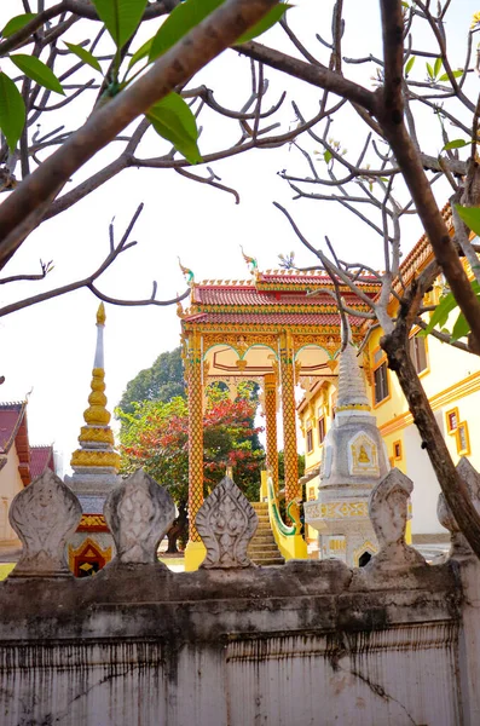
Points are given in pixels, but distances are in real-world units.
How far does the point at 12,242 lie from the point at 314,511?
4.96 m

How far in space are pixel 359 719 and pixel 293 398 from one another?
11.8m

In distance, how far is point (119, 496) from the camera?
2514 millimetres

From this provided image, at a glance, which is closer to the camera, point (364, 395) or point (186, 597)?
point (186, 597)

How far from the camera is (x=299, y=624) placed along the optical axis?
2.40 m

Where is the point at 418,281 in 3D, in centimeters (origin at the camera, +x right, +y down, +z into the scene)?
(63, -29, 214)

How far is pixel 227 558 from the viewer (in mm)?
2496

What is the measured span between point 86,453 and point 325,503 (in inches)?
88.3

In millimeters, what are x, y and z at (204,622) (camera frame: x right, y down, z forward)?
(-136, 1004, 2338)

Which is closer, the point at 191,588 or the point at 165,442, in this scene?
the point at 191,588

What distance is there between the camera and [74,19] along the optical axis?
265 centimetres

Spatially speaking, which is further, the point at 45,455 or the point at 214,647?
the point at 45,455

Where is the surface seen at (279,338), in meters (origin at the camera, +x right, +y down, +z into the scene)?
(0.97, -0.60, 14.68)

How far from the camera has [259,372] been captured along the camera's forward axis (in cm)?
1830

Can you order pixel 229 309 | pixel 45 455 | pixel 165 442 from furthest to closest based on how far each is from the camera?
pixel 45 455, pixel 165 442, pixel 229 309

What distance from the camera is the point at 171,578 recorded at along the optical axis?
2428 millimetres

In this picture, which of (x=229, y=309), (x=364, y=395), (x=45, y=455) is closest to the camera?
(x=364, y=395)

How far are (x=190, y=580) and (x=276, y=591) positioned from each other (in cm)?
35

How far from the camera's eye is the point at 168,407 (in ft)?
73.4

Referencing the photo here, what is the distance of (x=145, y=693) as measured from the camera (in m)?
2.26

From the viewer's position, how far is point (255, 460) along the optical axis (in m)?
21.4

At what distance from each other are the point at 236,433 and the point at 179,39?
67.9 ft

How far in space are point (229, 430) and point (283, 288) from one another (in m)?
6.97
